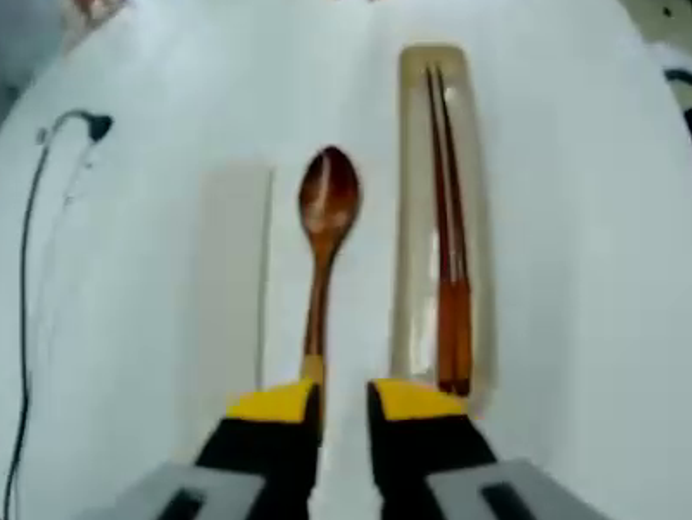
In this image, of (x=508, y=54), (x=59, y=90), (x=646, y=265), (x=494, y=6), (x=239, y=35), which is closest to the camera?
(x=646, y=265)

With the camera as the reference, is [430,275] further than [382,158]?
No

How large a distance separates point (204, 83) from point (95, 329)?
0.257 metres

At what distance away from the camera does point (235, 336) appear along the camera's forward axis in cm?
21.4

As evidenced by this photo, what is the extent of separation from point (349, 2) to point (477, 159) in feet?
0.807

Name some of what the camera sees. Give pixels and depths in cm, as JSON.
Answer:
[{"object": "white table", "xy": [596, 261], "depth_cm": 17.7}]

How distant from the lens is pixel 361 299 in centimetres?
20.5

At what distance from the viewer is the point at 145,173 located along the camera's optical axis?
0.288m

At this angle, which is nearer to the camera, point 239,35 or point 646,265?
point 646,265

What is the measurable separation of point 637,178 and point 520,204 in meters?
0.098

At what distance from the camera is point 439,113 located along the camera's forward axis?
0.233 meters

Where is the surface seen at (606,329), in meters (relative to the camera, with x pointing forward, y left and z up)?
(0.163, -0.147, -0.043)

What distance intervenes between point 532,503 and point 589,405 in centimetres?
14.8

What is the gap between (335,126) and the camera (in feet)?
0.833

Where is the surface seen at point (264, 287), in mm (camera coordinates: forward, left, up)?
(222, 50, -18)

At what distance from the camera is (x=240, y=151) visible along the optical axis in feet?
0.875

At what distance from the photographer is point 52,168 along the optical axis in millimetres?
351

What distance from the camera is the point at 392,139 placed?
23.9 cm
